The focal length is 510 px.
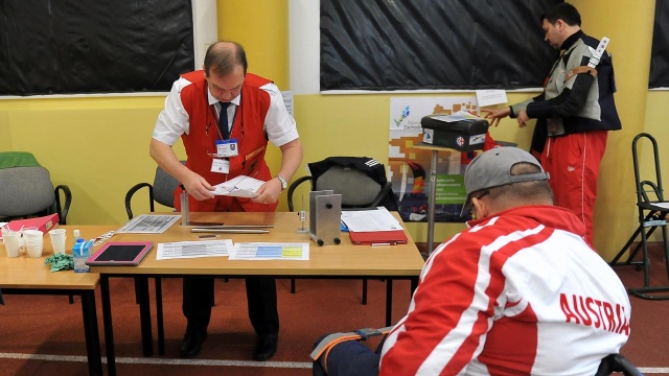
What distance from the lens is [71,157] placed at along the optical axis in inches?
153

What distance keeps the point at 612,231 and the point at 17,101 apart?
453 centimetres

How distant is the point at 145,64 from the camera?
12.4 feet

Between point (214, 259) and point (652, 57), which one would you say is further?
point (652, 57)

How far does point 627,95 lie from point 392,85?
1603mm

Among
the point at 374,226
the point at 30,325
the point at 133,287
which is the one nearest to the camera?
the point at 374,226

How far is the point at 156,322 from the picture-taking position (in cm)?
294

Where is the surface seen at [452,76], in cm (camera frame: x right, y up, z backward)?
(88, 83, -380)

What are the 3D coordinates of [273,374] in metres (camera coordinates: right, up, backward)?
(-0.29, -0.87, -2.39)

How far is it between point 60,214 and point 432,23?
297cm

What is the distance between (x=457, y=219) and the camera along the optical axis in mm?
4020

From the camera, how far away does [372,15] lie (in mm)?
3717

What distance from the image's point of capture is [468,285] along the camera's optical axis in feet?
3.28

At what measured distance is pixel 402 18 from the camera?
3727 millimetres

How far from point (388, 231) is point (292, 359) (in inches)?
34.4

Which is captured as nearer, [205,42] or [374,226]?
[374,226]

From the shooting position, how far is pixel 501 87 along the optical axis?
12.5 ft

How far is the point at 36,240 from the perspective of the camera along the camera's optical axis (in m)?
1.99

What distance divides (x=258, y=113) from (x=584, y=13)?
252 cm

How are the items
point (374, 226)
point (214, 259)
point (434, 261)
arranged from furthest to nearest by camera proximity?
point (374, 226) → point (214, 259) → point (434, 261)

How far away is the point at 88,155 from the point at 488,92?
3.06 metres

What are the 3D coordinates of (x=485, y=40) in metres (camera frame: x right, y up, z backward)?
(1.11, 1.09, -3.76)
